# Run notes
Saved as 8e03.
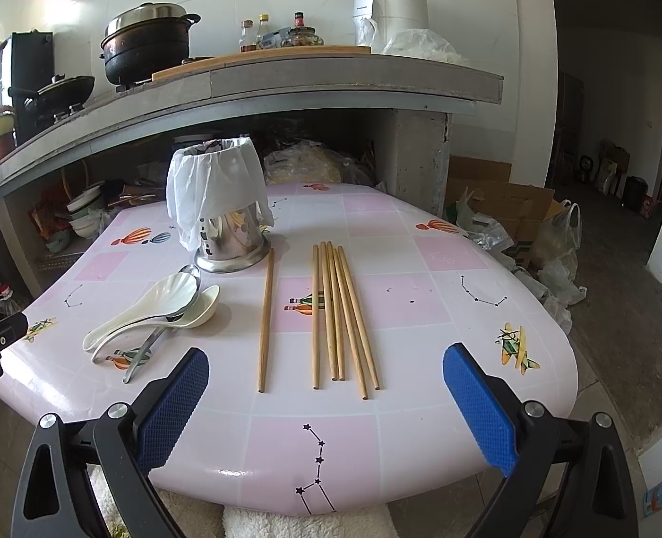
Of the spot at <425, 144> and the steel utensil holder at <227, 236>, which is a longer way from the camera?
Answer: the spot at <425, 144>
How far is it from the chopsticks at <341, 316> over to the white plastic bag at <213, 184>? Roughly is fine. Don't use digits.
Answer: eight inches
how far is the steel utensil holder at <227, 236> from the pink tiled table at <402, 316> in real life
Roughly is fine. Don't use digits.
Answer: ten inches
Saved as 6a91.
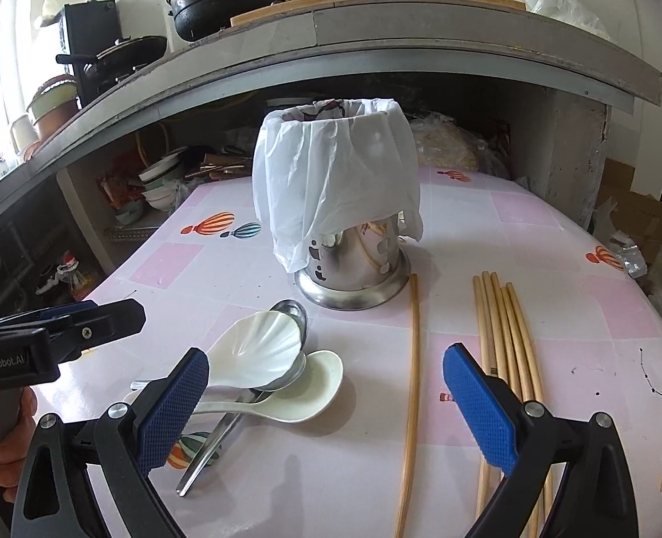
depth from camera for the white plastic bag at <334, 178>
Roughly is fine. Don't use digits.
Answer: seven inches
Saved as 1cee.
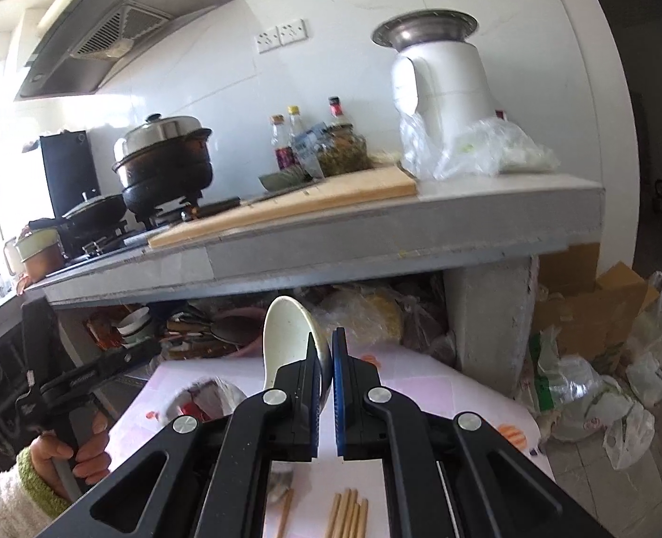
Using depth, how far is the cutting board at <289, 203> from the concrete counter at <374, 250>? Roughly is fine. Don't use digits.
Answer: five inches
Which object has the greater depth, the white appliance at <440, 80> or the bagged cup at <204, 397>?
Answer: the white appliance
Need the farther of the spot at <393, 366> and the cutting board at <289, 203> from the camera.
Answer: the spot at <393, 366>
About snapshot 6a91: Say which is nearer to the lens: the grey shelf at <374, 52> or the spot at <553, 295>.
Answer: the spot at <553, 295>
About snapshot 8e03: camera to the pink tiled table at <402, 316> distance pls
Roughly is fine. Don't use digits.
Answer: twelve inches
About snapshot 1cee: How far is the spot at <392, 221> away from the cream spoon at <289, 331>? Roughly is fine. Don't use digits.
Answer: nine inches
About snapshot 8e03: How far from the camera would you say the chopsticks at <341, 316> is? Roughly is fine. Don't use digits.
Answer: twelve inches
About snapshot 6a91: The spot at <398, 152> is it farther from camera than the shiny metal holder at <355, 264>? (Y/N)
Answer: N
